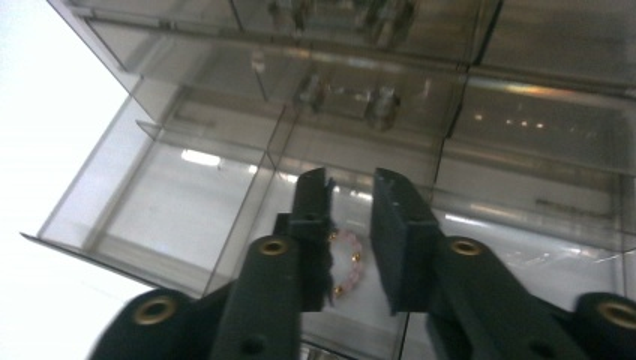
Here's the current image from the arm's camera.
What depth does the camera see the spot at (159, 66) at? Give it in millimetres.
139
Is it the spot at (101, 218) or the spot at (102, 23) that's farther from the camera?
spot at (101, 218)
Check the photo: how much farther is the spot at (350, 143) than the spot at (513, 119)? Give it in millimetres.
66
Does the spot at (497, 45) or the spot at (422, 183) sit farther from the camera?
spot at (422, 183)
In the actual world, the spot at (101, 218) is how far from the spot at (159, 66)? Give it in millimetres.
83
